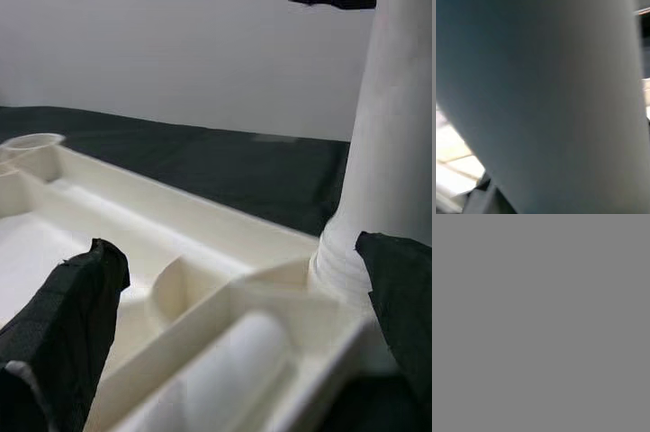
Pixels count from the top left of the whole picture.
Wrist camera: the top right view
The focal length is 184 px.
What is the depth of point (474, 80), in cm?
3.5
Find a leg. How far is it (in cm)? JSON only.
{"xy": [548, 105], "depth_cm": 3.8}
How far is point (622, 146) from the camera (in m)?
0.045
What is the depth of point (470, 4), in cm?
3.1
